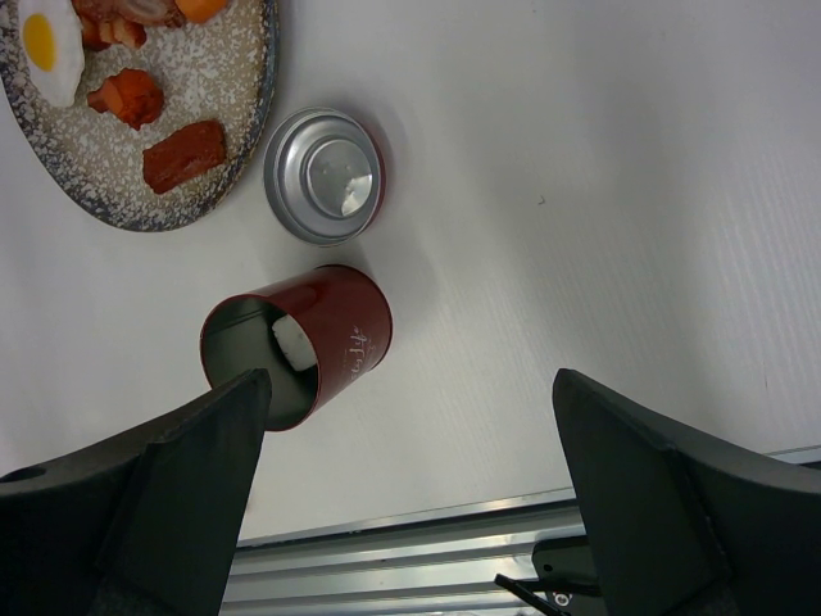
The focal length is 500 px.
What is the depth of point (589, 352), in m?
0.316
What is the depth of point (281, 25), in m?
0.335
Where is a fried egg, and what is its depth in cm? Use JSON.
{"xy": [49, 22], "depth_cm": 36.8}
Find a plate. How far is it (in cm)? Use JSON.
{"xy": [214, 67], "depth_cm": 35.3}
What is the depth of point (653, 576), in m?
0.088
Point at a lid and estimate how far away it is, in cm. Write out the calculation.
Location: (323, 166)
Edges: (323, 108), (323, 244)
Size in pixels = 244 - 108 = 136 px
Real size ≈ 8.8 cm
Depth = focal length × real size / size in pixels = 500 × 8.8 / 136 = 32.4 cm
